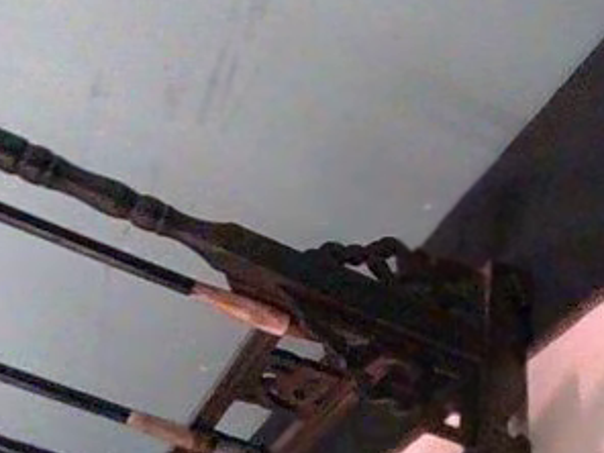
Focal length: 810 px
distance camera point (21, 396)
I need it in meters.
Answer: ~0.82 m.
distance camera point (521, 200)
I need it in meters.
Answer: ~0.40 m.
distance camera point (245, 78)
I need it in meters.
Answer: ~0.45 m.
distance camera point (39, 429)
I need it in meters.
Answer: ~0.87 m.
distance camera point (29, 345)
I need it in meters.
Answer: ~0.73 m.
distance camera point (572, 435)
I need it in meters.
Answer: ~0.27 m.
